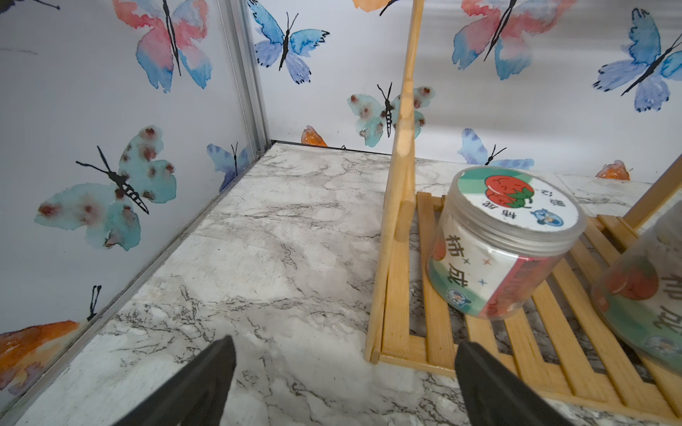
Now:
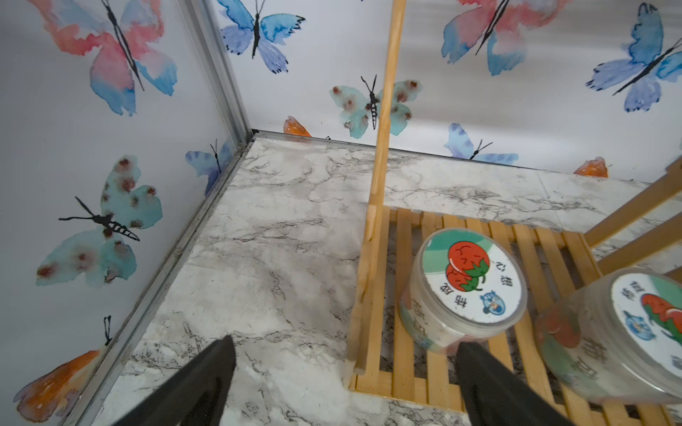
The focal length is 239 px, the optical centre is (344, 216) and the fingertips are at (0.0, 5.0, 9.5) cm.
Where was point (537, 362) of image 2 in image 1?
[606, 335]
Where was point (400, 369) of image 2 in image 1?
[435, 332]
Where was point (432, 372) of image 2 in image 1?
[476, 339]
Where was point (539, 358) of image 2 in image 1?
[607, 330]
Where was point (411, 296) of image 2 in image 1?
[445, 235]
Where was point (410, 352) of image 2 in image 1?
[446, 316]
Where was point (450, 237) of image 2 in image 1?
[484, 172]
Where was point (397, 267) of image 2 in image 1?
[421, 241]
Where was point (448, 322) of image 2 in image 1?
[496, 240]
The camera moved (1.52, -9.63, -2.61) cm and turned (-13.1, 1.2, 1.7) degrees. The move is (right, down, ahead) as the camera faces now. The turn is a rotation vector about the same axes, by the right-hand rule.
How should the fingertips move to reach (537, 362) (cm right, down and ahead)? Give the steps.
In image 1: (606, 335)
Lens distortion: small
Corrected for the turn = (606, 335) rotated by (13.1, -1.2, -1.7) degrees = (578, 264)
Disparity in y = 264 - 362 = -98 px
Pixels from centre = 264 - 216 = 48 px
Depth = (focal length × move down - pixels from centre × move ahead) / disparity = (239 × (-9.63) - 48 × (-2.61)) / (-98) = (-2301.57 - (-125.28)) / (-98) = -2176.29 / (-98) = 22.2 cm
Right of the camera ≈ 18.0 cm
Down from the camera ≈ 12.7 cm
Offset = (right, down, depth) - fingertips = (18.0, 12.7, 22.2) - (0.0, 5.0, 9.5) = (18.0, 7.7, 12.7) cm
Would closing now pinch that exact spot? no
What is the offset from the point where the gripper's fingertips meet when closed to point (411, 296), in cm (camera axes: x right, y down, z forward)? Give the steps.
In image 1: (445, 235)
Lens distortion: small
Corrected for the turn = (445, 235) rotated by (13.1, -1.2, -1.7) degrees = (440, 177)
Disparity in y = 177 - 296 = -119 px
Pixels from centre = 177 - 216 = -39 px
Depth = (focal length × move down - pixels from centre × move ahead) / disparity = (239 × (-9.63) - (-39) × (-2.61)) / (-119) = (-2301.57 - 101.79) / (-119) = -2403.36 / (-119) = 20.2 cm
Right of the camera ≈ 5.7 cm
Down from the camera ≈ 6.3 cm
Offset = (right, down, depth) - fingertips = (5.7, 6.3, 20.2) - (0.0, 5.0, 9.5) = (5.7, 1.3, 10.7) cm
Would closing now pinch that exact spot? no
